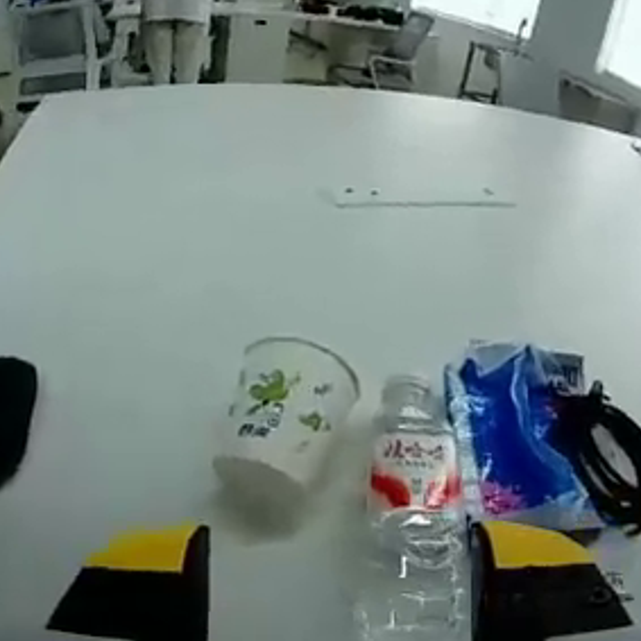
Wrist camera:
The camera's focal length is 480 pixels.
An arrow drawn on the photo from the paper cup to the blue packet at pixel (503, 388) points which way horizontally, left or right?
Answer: right
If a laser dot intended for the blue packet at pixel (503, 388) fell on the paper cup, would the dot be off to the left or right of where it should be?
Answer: left
